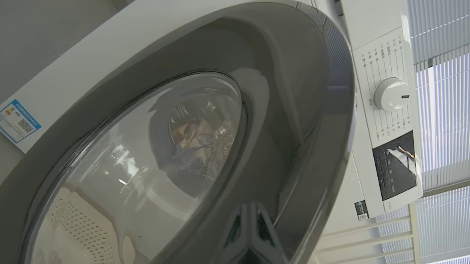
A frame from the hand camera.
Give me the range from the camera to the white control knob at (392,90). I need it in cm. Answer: 36.9 cm
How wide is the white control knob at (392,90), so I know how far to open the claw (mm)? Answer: 51 mm
